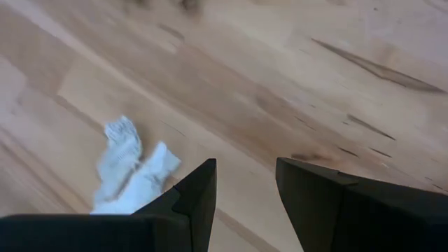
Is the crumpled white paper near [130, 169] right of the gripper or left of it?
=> left
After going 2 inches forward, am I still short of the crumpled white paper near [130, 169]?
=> yes
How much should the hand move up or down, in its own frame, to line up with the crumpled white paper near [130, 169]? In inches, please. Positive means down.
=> 2
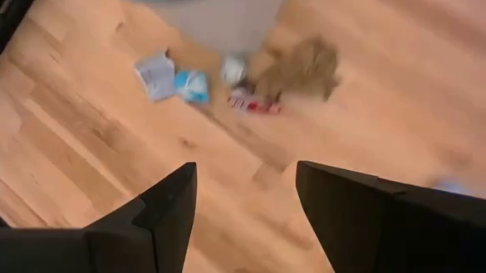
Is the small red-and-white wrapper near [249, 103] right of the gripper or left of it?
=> right
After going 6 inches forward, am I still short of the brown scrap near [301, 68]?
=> yes
